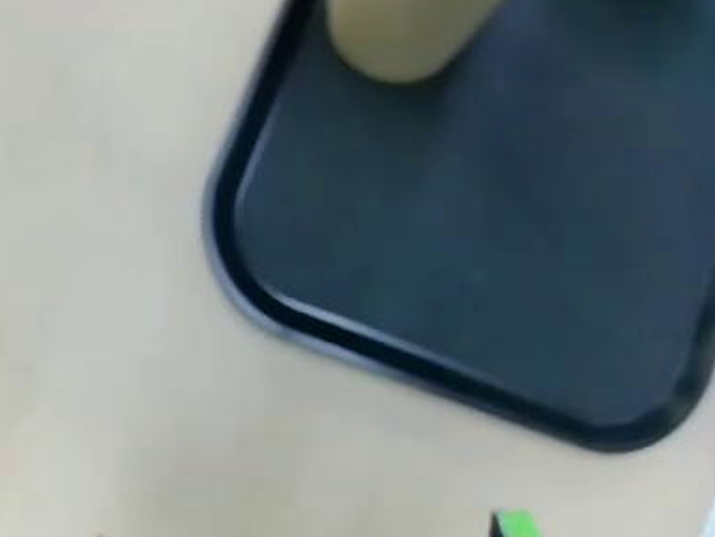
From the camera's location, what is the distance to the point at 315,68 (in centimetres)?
31.7

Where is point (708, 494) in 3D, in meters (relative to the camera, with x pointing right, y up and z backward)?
(0.193, -0.117, -0.322)

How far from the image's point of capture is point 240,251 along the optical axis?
30.4 cm

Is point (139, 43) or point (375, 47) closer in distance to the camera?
point (375, 47)

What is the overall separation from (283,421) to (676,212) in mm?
226

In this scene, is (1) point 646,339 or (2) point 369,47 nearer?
(2) point 369,47

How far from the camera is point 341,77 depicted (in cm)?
31.8

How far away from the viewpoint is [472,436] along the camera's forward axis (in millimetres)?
311

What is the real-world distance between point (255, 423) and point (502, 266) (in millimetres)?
136

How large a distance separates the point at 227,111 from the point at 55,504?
20.4cm

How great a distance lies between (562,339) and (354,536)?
0.135m

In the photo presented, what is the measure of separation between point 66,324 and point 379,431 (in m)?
0.153

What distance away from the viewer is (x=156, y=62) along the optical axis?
310 millimetres

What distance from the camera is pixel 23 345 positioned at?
0.292 meters

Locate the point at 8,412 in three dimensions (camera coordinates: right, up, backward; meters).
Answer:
(-0.164, -0.068, -0.288)

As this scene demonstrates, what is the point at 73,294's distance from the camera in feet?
0.973

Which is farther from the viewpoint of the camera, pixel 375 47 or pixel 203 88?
pixel 203 88

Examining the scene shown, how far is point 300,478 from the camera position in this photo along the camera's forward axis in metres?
0.301

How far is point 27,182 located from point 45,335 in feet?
0.246

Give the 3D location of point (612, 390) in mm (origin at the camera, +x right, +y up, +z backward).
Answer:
(127, -58, -319)

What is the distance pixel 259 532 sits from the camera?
297 millimetres
